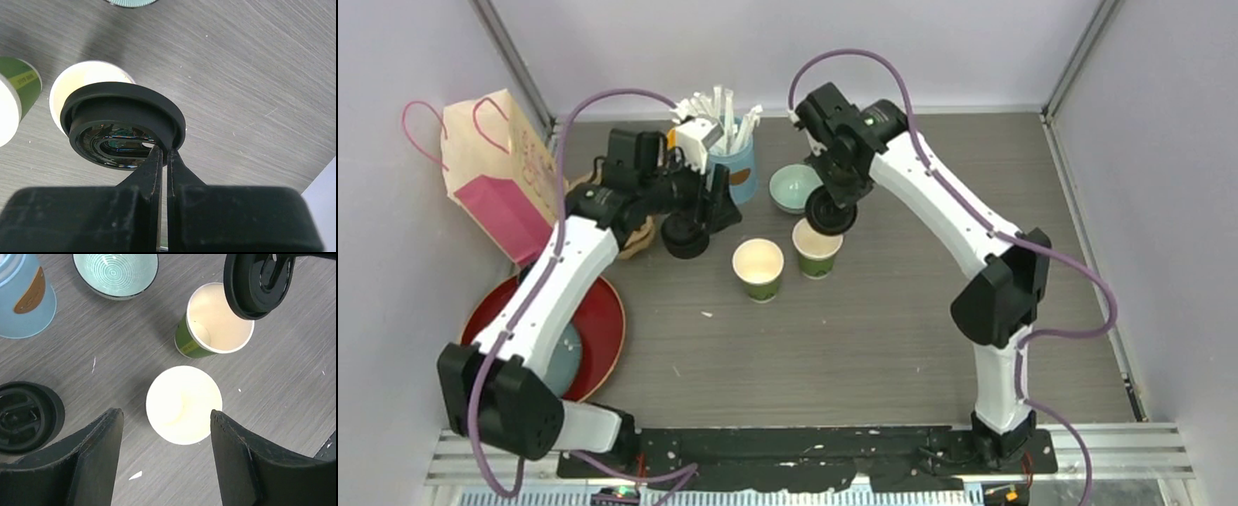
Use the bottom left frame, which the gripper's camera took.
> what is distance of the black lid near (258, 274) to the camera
21.9 centimeters.
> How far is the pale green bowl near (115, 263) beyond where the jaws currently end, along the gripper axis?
28.9 centimeters.
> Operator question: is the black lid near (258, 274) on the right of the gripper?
Yes.
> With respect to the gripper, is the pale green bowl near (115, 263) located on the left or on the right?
Left.
